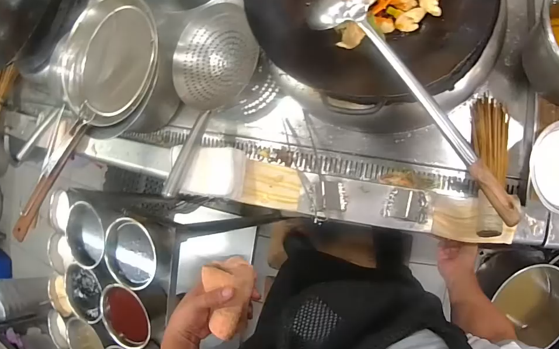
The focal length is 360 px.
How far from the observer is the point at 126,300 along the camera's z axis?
75.7 cm

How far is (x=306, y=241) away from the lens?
1507 millimetres

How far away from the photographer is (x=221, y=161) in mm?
707

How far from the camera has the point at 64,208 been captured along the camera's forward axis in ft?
2.786

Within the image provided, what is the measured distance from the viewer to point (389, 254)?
136.1 centimetres

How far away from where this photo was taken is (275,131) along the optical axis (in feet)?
2.606

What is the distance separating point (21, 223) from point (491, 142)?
3.408ft

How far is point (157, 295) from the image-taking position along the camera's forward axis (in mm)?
824

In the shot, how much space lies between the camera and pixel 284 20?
1.918ft

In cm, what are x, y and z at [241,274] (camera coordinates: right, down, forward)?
(-5.6, 14.2, 50.1)

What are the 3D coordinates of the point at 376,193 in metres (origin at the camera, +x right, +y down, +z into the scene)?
(0.182, 0.037, 0.663)

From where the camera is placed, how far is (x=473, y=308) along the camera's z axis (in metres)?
0.501

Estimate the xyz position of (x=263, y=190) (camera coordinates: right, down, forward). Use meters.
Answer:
(-0.033, 0.032, 0.737)
